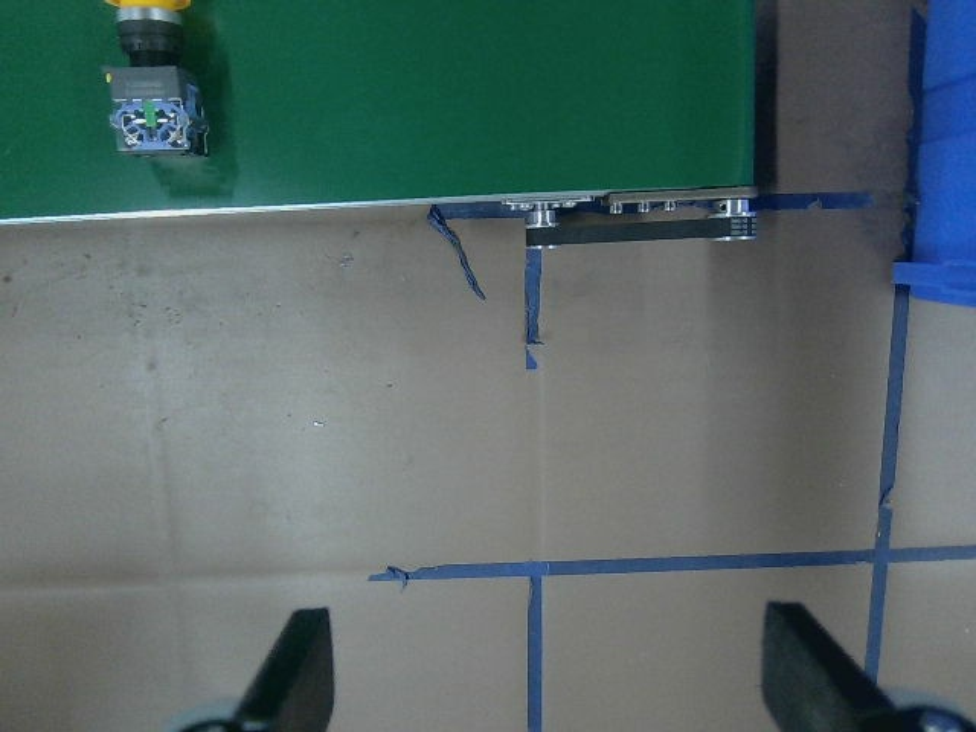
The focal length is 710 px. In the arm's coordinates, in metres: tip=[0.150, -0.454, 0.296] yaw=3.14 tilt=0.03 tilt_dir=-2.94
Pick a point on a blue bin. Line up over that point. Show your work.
Blue bin: at (940, 273)
Where the gripper would land: (499, 405)
Gap right in the picture ≈ 0.253 m
Gap up in the picture ≈ 0.078 m
Picture right, in the arm's axes = (cos(yaw), sin(yaw)) = (cos(3.14), sin(3.14)) = (-1.000, 0.002)
Picture up, in the arm's axes = (-sin(yaw), cos(yaw)) = (-0.002, -1.000)
Move = gap right · picture right + gap up · picture up = 0.253 · (-1.000, 0.002) + 0.078 · (-0.002, -1.000) = (-0.253, -0.077) m
New position = tip + move = (0.150, -0.454) + (-0.253, -0.077) = (-0.103, -0.531) m
Distance to move = √((-0.253)² + (-0.077)²) = 0.264 m
Lined up already (within 0.02 m)? 0.264 ≥ 0.02, so no
